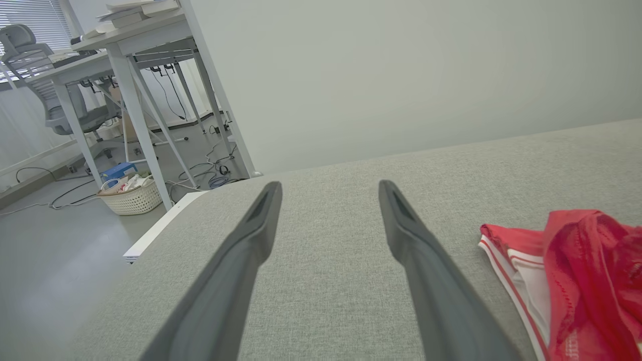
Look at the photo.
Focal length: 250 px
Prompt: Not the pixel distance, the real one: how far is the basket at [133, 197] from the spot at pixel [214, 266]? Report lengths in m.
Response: 1.583 m

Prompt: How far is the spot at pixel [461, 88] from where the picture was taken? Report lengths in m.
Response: 0.605 m

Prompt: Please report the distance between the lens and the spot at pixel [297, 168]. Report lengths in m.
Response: 0.804 m

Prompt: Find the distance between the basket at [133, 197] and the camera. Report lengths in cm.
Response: 129.6 cm

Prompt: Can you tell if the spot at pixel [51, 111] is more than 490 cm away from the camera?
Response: No

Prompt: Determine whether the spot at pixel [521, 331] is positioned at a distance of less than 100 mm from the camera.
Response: No

